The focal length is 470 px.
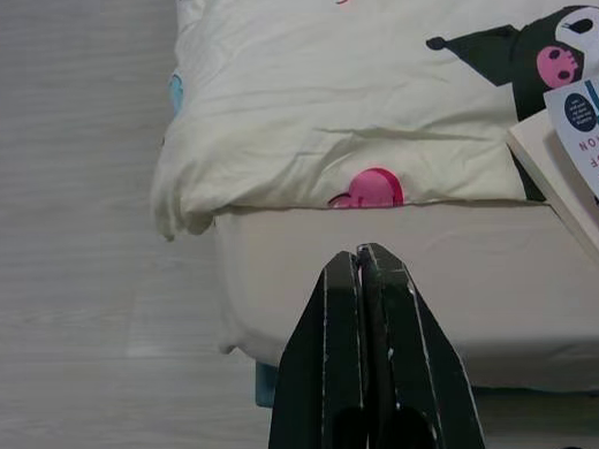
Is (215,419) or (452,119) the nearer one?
(452,119)

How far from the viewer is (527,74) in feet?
1.363

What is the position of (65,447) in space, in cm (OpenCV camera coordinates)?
(-39.6, 37.8, 83.5)

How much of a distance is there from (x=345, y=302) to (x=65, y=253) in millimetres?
952

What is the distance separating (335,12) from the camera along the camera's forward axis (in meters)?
0.470

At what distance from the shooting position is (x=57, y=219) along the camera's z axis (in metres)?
0.948

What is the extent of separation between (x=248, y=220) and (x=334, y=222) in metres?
0.083

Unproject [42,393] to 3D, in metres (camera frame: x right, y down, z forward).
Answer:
(-0.447, 0.295, 0.859)

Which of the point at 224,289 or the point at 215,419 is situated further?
the point at 215,419

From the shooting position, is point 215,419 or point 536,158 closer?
point 536,158

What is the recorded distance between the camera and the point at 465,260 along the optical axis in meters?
0.408

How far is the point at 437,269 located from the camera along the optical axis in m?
0.410

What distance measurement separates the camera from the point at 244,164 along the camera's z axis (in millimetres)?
442

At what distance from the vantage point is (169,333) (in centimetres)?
85.8

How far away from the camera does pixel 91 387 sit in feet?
2.794

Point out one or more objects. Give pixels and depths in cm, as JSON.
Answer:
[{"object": "bare mattress", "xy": [460, 281], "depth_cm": 40.3}]

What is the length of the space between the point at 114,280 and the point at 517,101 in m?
0.748

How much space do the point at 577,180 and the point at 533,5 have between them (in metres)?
0.180
